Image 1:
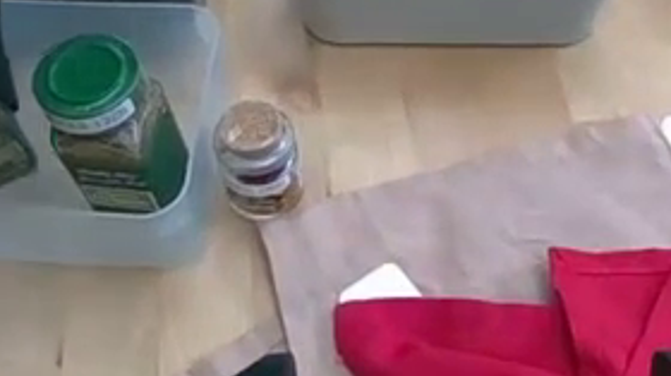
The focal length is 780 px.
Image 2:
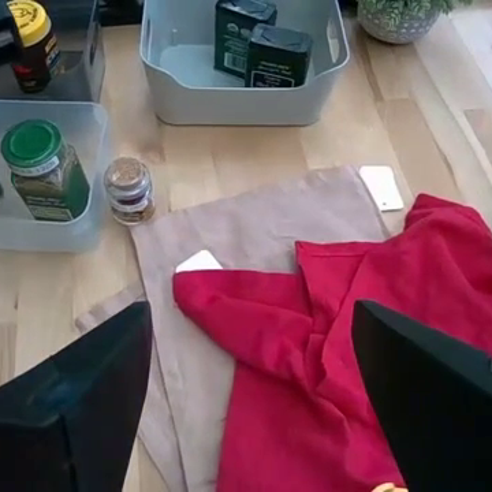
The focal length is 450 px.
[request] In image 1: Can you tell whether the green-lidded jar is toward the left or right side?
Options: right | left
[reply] left
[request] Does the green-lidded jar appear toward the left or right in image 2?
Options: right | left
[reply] left
